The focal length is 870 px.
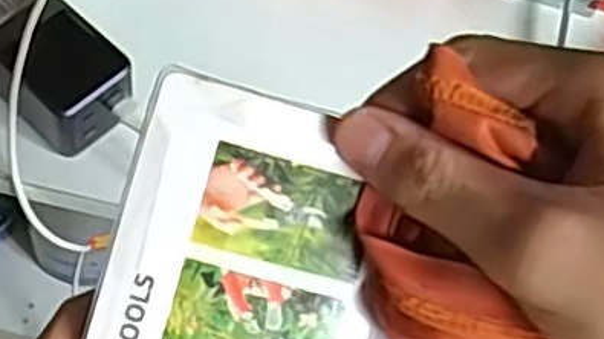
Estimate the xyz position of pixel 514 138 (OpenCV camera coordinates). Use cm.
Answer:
(5.5, -0.8, 23.6)

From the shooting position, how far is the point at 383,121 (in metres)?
0.244

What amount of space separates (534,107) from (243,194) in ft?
0.266

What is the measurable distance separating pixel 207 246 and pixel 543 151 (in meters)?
0.093

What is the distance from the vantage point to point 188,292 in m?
0.245

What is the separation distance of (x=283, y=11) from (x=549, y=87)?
1.161ft

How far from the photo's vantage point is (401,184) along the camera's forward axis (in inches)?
9.48

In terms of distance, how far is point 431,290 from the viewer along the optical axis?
9.50 inches

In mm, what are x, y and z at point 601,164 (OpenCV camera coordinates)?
(73, -1, 228)

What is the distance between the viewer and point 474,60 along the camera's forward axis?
9.72 inches

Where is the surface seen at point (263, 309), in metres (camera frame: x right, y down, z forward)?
(-0.011, 0.040, 0.250)

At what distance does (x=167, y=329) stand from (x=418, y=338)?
0.069 meters

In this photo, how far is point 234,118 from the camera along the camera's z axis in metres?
0.245

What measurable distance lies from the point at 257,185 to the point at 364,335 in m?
0.054

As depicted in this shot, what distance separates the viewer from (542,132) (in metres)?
0.239

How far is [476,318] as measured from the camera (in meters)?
0.241

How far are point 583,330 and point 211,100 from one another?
0.365ft

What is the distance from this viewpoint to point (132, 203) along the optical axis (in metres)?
0.244
